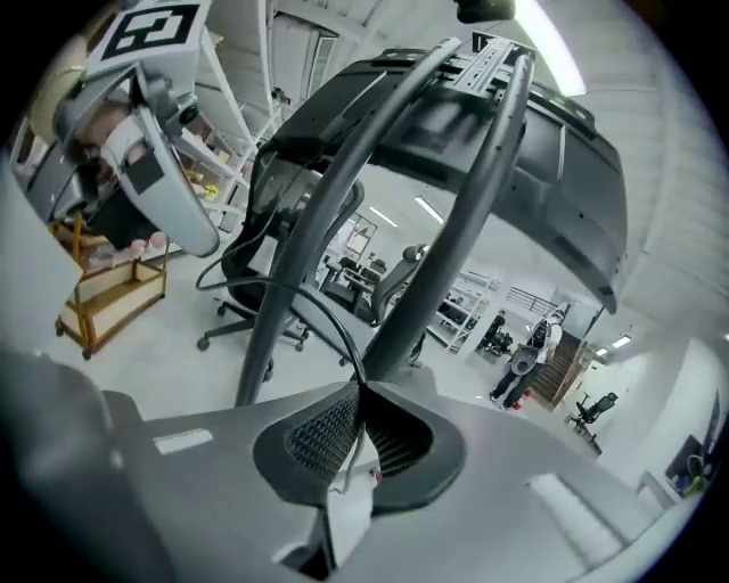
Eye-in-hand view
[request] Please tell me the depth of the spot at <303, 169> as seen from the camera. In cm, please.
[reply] About 52.2 cm.
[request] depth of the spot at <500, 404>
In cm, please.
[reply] About 178.5 cm.
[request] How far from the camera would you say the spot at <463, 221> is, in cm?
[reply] About 17.9 cm.
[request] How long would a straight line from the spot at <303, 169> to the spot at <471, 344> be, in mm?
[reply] About 4144 mm.
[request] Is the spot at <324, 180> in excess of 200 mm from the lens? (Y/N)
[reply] Y.
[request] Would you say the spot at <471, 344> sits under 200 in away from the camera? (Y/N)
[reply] Y.
